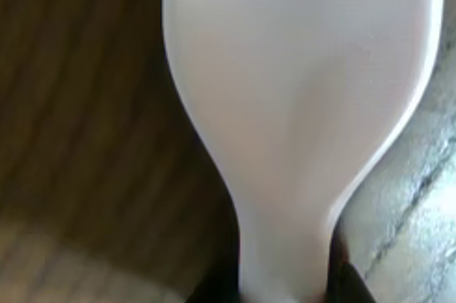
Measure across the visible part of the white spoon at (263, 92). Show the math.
Actual size ≈ 3.1 cm
Edge pixels: (179, 92), (421, 92)
Size in the image = 421 - 179 = 242 px
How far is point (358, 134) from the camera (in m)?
0.079
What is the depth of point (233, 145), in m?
0.080
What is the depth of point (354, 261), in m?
0.093
